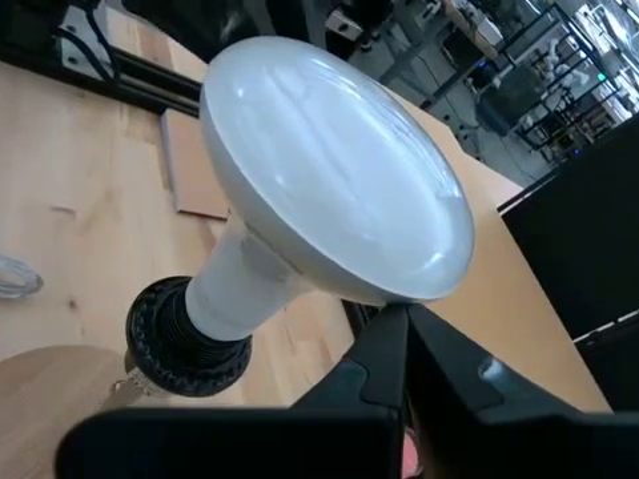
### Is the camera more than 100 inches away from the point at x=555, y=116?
Yes

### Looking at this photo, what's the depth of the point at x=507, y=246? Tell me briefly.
The depth of the point at x=507, y=246 is 46.0 inches.

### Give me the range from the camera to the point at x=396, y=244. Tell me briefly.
The depth of the point at x=396, y=244 is 4.4 inches.

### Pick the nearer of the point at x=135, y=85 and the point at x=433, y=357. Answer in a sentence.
Of the point at x=135, y=85 and the point at x=433, y=357, the shallower in depth is the point at x=433, y=357.

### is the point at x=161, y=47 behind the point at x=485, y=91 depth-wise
No

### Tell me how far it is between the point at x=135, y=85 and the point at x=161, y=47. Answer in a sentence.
The Euclidean distance from the point at x=135, y=85 to the point at x=161, y=47 measures 5.1 inches.

